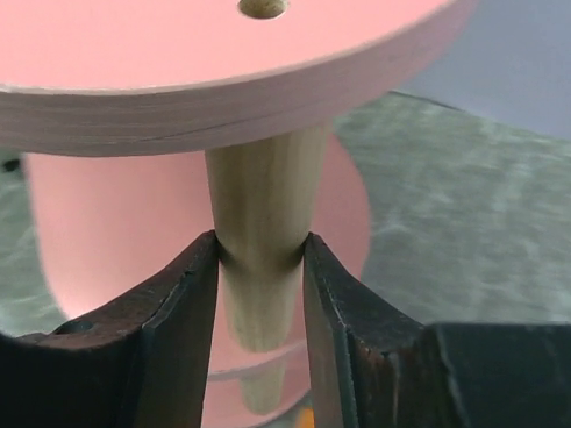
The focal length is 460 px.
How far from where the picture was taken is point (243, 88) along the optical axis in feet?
0.201

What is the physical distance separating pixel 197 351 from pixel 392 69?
0.245 ft

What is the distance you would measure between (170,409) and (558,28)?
53.6 cm

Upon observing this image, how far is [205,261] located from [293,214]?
0.026m

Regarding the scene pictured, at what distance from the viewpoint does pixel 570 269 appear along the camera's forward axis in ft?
1.523

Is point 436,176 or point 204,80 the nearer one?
point 204,80

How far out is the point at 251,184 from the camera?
0.357 ft

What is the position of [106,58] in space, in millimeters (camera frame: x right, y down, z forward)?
(-25, -21, 61)

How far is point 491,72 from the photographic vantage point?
53.0 cm

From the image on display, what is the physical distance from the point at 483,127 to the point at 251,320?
0.493 m

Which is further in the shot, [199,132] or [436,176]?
[436,176]

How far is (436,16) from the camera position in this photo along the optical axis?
7.0 centimetres

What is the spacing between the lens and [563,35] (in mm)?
466

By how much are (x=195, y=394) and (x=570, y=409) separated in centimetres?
9.0

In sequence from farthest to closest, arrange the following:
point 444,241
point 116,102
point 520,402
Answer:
1. point 444,241
2. point 116,102
3. point 520,402

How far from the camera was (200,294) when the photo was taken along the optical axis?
0.355ft

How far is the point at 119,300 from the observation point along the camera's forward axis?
0.300 feet

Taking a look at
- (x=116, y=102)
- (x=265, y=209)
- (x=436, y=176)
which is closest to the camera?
(x=116, y=102)

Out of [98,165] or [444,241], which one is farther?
[444,241]

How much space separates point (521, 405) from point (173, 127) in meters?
0.052

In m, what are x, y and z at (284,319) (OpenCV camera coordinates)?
(-0.001, 0.040, 0.175)

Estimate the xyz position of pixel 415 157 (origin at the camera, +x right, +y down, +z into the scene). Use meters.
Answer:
(0.151, -0.066, 0.532)

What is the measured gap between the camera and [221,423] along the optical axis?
1.195 ft
